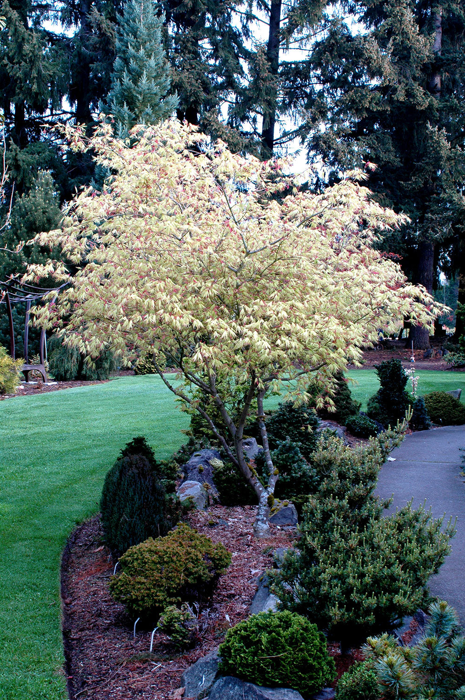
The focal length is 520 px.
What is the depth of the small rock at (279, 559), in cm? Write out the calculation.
Edge pixels: (283, 547), (275, 567)
Actual span ≈ 15.3 cm
Apparent span = √((283 - 275)² + (567 - 547)²) = 22 px
Depth = focal length · actual span / apparent span = 520 · 15.3 / 22 = 361.6 cm
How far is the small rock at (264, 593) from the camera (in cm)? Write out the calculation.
Edge pixels: (264, 572), (254, 614)
Actual span ≈ 30.1 cm
Apparent span = √((264 - 254)² + (614 - 572)²) = 43 px
Depth = focal length · actual span / apparent span = 520 · 30.1 / 43 = 364.0 cm
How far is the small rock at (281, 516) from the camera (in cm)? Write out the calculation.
Edge pixels: (269, 518), (297, 517)
Actual span ≈ 30.5 cm
Apparent span = √((297 - 269)² + (518 - 517)²) = 28 px
Depth = focal length · actual span / apparent span = 520 · 30.5 / 28 = 566.4 cm
